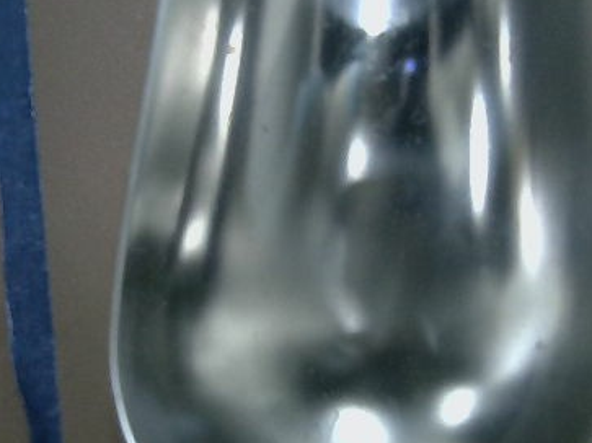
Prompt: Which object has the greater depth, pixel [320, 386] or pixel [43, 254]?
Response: Pixel [43, 254]

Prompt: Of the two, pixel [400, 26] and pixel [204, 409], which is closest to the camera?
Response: Pixel [204, 409]

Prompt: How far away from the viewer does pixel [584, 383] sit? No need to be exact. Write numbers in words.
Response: Sixteen centimetres

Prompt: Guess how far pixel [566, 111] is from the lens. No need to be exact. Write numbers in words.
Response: Seventeen centimetres

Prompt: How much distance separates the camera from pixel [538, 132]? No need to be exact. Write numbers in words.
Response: Seventeen centimetres

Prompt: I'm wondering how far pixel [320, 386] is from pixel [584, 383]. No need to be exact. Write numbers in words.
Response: Six centimetres

